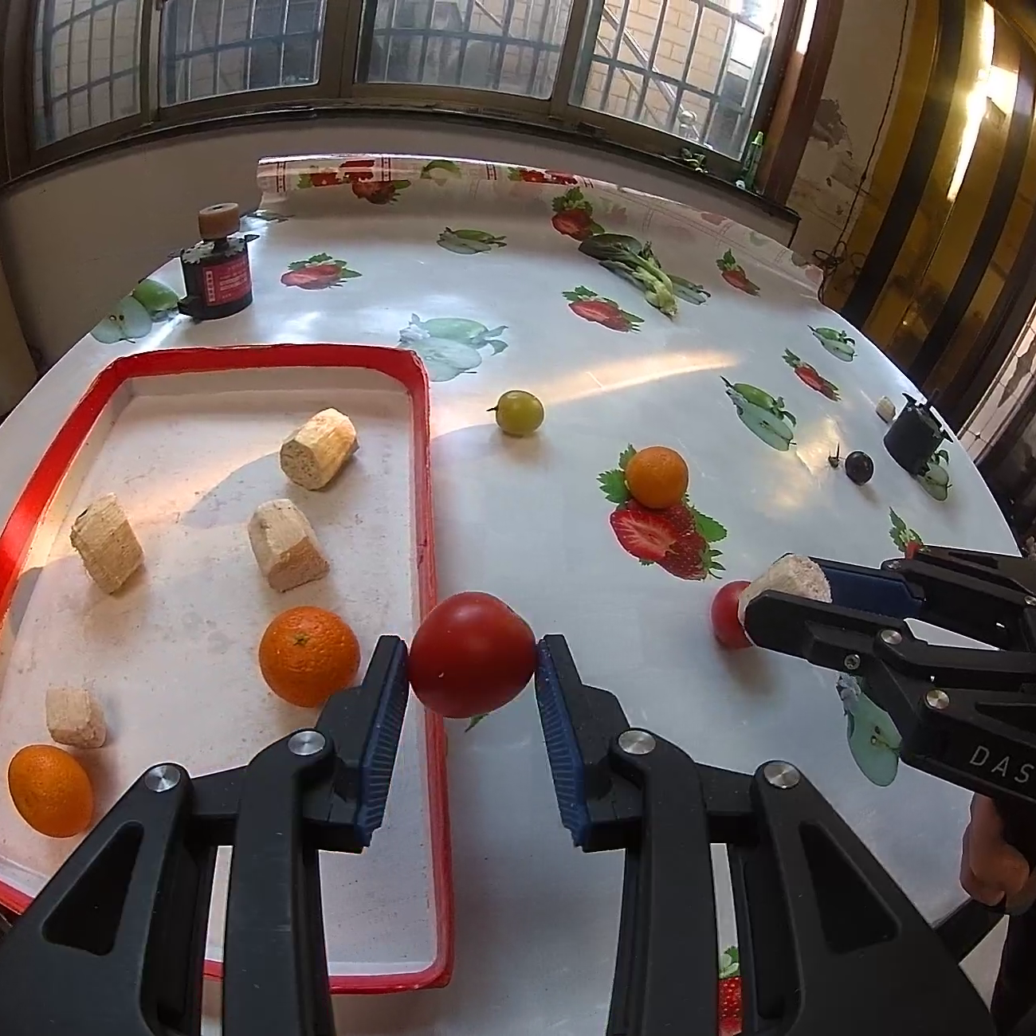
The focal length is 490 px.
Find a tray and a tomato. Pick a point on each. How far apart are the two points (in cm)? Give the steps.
Tray: at (175, 677), depth: about 16.3 cm
Tomato: at (470, 653), depth: about 11.4 cm
Difference across the image: about 12.0 cm
Depth difference = 16.3 - 11.4 = 4.9 cm
Distance = sqrt(difference across the image^2 + depth difference^2) = sqrt(12.0^2 + 4.9^2) = 13.0 cm
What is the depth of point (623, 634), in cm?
20.8
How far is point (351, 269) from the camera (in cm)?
41.4
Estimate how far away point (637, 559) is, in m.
0.237
